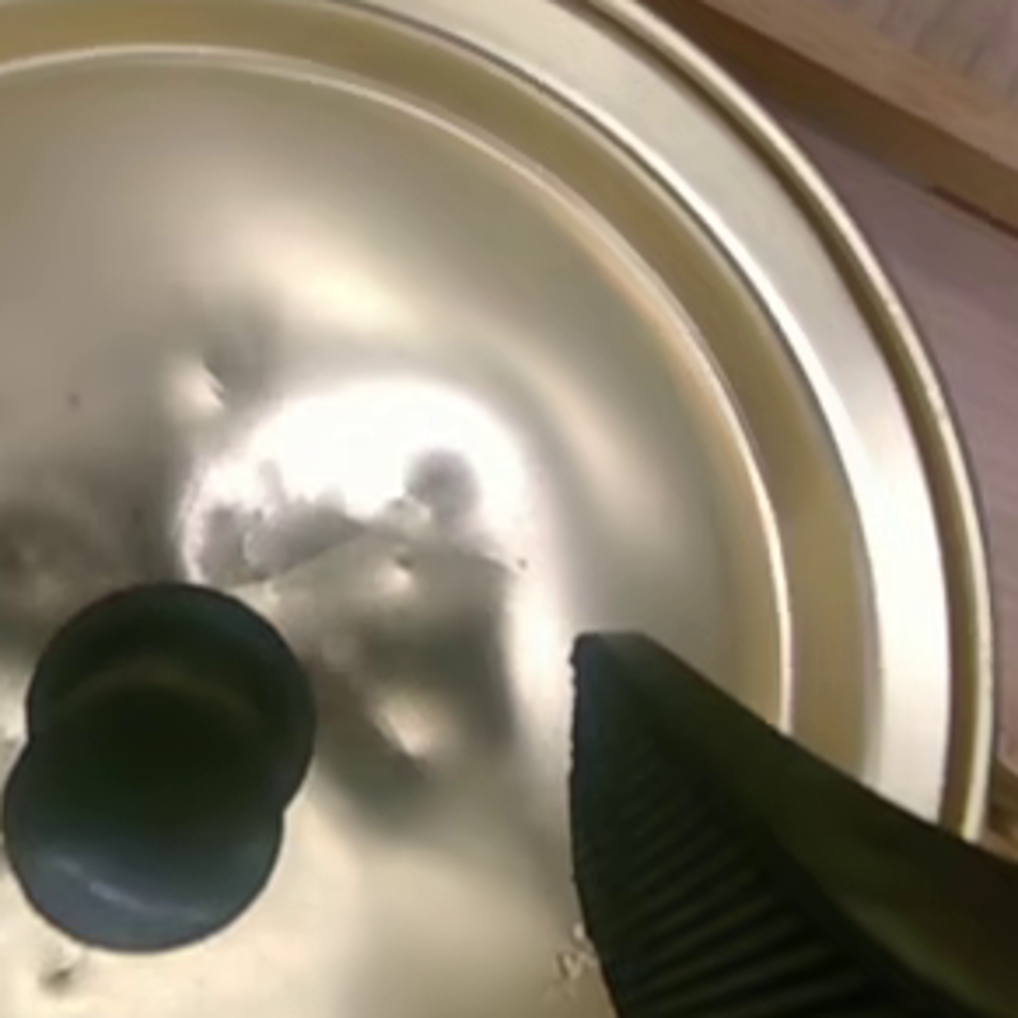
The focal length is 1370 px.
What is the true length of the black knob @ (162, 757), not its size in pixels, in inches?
At full length, the black knob @ (162, 757) measures close to 1.4in.
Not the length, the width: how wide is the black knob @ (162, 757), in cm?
The real-world width of the black knob @ (162, 757) is close to 2.3cm.
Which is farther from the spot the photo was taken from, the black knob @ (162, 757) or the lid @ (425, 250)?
Of the black knob @ (162, 757) and the lid @ (425, 250), the one farther from the camera is the lid.
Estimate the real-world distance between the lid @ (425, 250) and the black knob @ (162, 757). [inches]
The estimated distance from the black knob @ (162, 757) to the lid @ (425, 250) is 2.3in.
